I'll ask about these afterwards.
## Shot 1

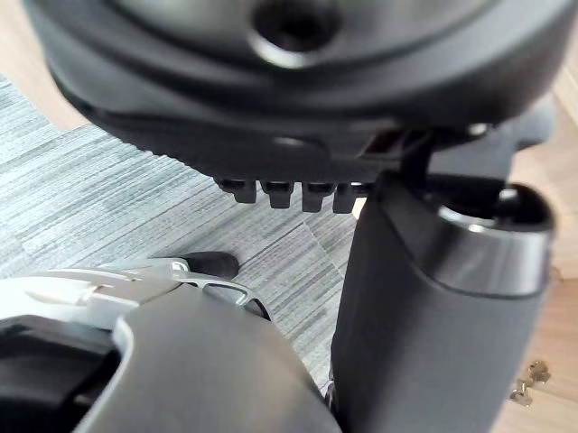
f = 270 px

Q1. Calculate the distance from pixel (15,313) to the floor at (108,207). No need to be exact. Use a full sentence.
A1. Measured in 3D, the distance from pixel (15,313) to the floor at (108,207) is 553 millimetres.

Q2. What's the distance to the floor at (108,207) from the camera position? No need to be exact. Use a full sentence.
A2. From the lens, the floor at (108,207) is about 539 millimetres away.

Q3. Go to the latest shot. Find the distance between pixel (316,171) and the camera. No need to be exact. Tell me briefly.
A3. The photo places pixel (316,171) at a depth of 72 millimetres.

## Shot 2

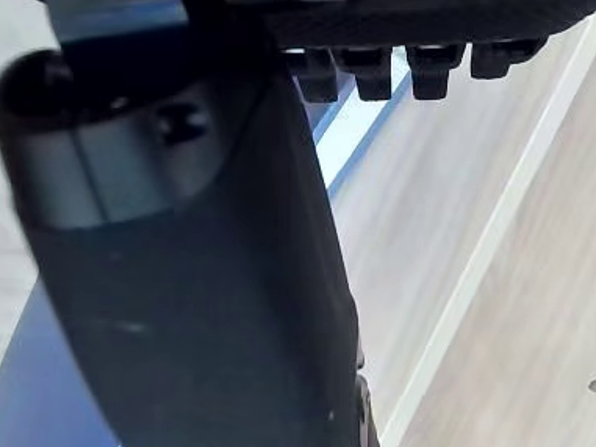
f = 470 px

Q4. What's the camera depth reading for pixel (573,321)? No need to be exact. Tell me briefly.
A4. The camera depth at pixel (573,321) is 496 millimetres.

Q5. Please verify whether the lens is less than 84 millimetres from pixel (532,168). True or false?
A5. false

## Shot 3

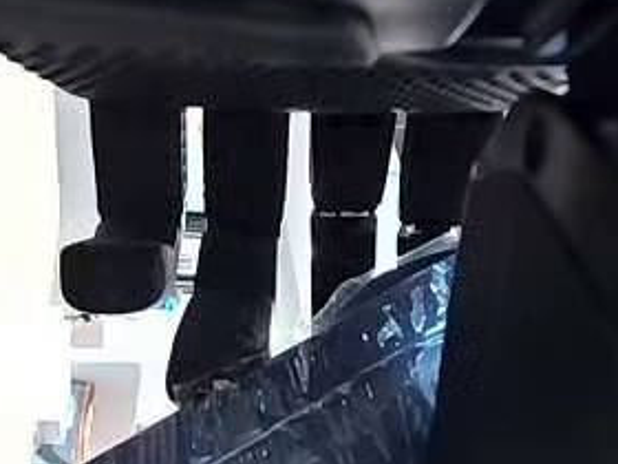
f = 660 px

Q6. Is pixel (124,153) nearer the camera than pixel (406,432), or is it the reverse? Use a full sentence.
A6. Comparing pixel (124,153) and pixel (406,432), the smaller distance from the camera belongs to pixel (406,432).

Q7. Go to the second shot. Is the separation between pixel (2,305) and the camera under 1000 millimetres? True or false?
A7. true

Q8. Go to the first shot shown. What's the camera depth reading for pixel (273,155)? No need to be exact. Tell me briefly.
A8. Measured from the camera, pixel (273,155) is 65 millimetres away.

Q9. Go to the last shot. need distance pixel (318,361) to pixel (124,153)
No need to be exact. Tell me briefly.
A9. From pixel (318,361) to pixel (124,153) it is 54 millimetres.

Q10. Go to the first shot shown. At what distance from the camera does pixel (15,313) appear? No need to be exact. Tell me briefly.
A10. Measured from the camera, pixel (15,313) is 79 millimetres away.

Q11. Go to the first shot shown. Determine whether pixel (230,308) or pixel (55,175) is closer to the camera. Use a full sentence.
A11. Out of pixel (230,308) and pixel (55,175), closest to the camera is pixel (230,308).

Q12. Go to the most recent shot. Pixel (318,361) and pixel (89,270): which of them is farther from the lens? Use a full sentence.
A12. Between pixel (318,361) and pixel (89,270), the object deeper in the scene is pixel (89,270).

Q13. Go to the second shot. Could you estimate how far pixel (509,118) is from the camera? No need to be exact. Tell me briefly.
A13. Pixel (509,118) is at a depth of 181 millimetres.

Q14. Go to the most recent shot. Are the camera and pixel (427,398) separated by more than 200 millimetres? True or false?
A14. false

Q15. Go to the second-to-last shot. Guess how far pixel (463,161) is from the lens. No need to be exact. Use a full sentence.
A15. Relative to the camera, pixel (463,161) sits at a depth of 194 millimetres.

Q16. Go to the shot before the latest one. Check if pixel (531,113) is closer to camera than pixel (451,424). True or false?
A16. true

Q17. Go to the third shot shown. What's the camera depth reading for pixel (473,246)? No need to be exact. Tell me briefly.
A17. The camera depth at pixel (473,246) is 62 millimetres.

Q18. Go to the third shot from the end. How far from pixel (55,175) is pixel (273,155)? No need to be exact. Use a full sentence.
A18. A string stretched from pixel (273,155) to pixel (55,175) would measure 659 millimetres.

